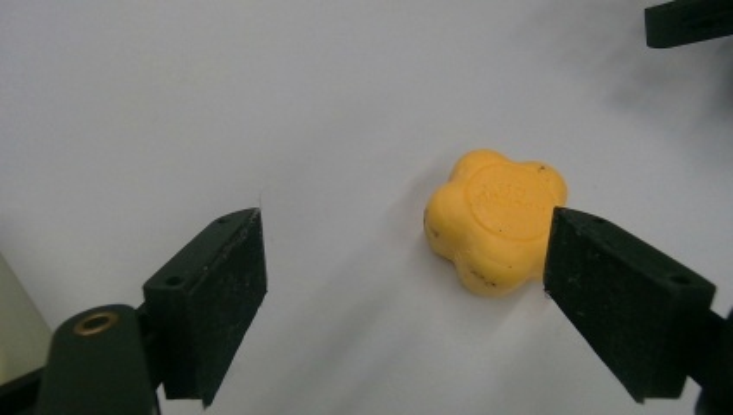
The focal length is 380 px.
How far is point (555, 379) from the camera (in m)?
0.151
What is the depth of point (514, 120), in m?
0.226
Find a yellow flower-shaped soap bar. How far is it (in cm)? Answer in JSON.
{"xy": [490, 208], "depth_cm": 15.2}
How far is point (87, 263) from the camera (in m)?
0.174
